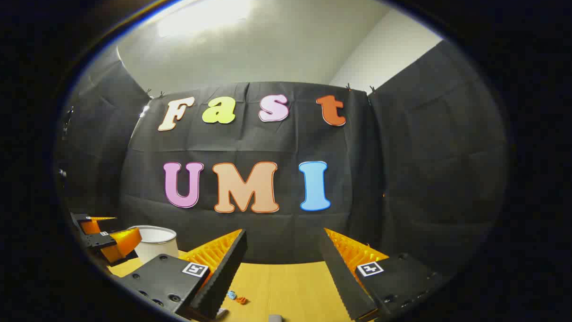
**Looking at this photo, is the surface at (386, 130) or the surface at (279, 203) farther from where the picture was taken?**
the surface at (386, 130)

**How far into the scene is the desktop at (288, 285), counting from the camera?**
39.3 centimetres

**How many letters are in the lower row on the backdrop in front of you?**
Three

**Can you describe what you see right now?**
I see a wide, fisheye view of my black and orange gripper fingers over a yellowish wooden surface, with a white container to the left and colorful letters spelling "Fast UMI" on a black cloth backdrop.

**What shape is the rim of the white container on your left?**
Round

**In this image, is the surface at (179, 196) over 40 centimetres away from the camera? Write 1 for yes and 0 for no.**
1

